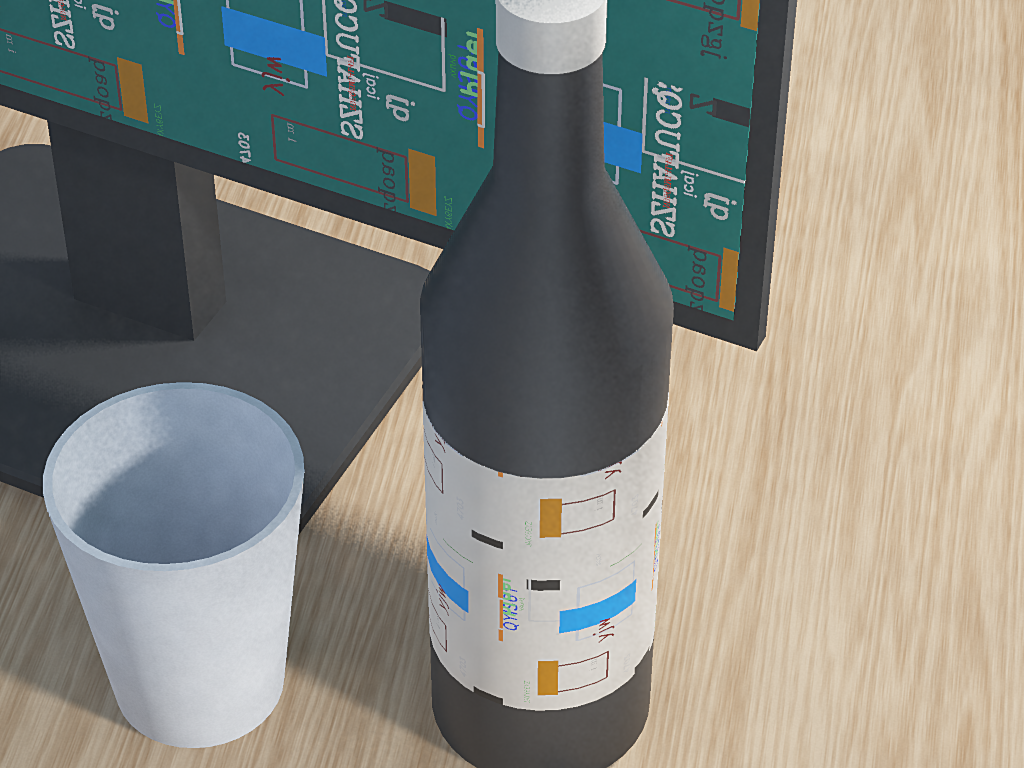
1. Does the gap between the lens and the bottle @ column 545, row 424 exceed 30 cm? Answer yes or no.
Yes
2. What's the distance between the cup @ column 182, row 506 and the bottle @ column 545, row 424?
18.7 cm
3. what's the real distance point column 532, row 650 to point column 474, row 127
17.4 cm
4. Checking: how far is the cup @ column 182, row 506 from my camera right now?
92.1 cm
5. What's the camera depth reading for point column 474, row 127?
88.8 cm
6. In this image, is point column 969, row 94 over 300 cm away from the camera? Answer yes or no.
No
7. Point column 532, row 650 is how far from the camera?
85.6 cm
8. Please tell me the depth of point column 453, row 60 as seen from the camera.
87.2 cm
